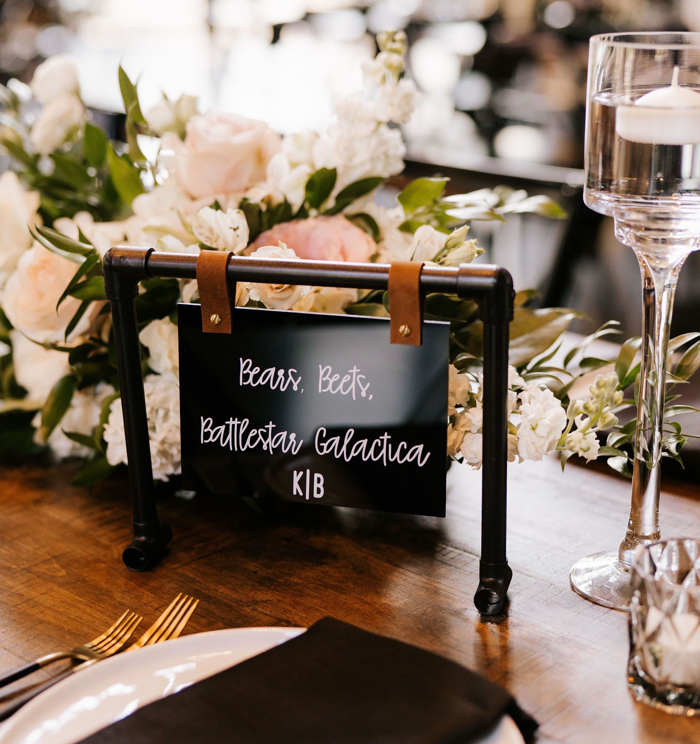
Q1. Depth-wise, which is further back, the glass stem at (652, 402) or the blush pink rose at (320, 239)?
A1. The blush pink rose

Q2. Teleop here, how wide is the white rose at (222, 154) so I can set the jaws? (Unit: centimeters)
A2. 8.2 cm

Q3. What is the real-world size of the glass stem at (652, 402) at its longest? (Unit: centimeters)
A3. 18.9 cm

